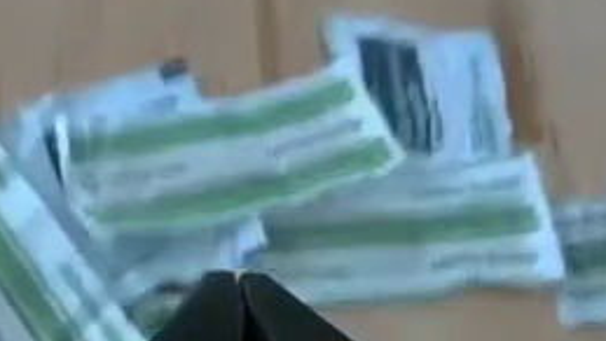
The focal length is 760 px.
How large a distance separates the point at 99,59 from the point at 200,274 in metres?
0.06

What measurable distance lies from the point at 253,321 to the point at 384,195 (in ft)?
0.39

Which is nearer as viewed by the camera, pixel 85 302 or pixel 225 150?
pixel 85 302

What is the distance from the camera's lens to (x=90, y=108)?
18.0 centimetres

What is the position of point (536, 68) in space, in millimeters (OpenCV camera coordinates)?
(70, -31, 251)

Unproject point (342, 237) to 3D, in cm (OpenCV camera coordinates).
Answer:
(0.9, 1.7, 19.5)

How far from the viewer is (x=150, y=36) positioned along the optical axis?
0.20 metres

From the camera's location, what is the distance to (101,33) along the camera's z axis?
0.20 meters

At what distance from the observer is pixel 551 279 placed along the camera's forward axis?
21.4 centimetres

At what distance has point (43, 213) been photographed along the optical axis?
0.528 ft

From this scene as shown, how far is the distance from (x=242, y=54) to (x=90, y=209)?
0.07 meters

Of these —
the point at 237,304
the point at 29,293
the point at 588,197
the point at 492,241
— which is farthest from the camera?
the point at 588,197

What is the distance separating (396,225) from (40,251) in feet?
0.30

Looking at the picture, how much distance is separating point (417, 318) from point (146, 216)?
0.07 metres

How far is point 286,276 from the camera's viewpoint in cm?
18.4

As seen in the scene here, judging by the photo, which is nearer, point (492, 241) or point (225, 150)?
point (225, 150)

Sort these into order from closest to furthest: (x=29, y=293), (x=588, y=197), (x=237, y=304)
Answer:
(x=237, y=304), (x=29, y=293), (x=588, y=197)

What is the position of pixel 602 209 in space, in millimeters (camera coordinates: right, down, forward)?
(84, 11, 234)

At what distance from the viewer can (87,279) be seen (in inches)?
6.23

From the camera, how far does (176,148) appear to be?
18.4cm

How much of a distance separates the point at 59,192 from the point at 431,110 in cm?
10.9

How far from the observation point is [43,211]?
0.16 meters

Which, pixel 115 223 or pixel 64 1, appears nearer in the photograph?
pixel 115 223
